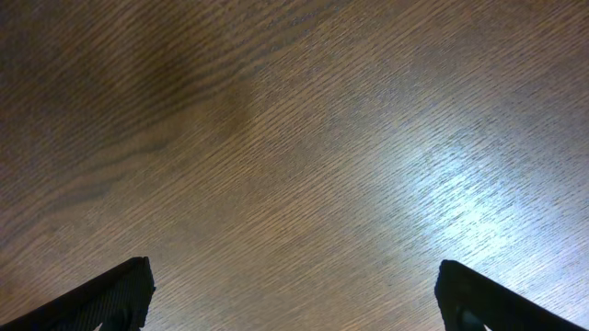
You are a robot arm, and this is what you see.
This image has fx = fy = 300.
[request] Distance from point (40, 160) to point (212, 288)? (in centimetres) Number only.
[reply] 13.7
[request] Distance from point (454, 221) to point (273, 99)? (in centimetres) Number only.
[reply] 14.5
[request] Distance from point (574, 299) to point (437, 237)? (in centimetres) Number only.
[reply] 12.2
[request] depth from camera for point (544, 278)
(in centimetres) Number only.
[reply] 21.5
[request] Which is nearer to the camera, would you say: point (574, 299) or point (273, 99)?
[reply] point (273, 99)
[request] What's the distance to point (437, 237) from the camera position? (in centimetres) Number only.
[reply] 20.4
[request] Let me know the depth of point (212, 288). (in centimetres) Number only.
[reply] 21.0
